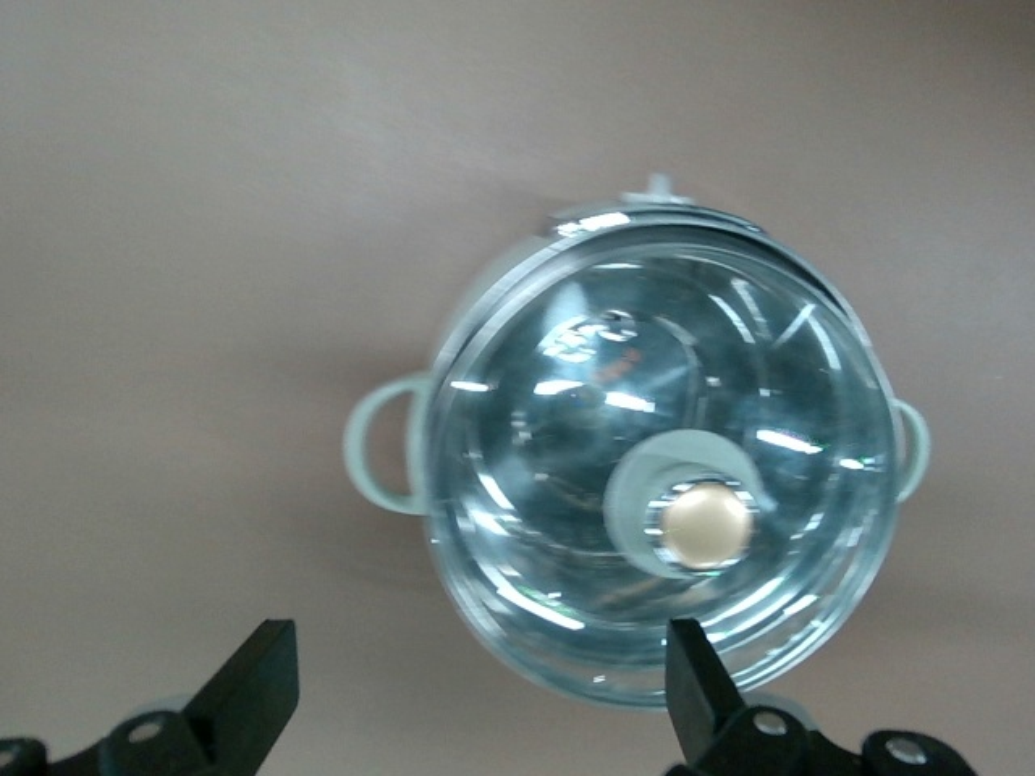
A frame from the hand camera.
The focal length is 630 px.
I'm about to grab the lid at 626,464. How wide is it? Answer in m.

About 0.237 metres across.

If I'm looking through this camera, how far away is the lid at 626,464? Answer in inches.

I'd estimate 11.0 inches.

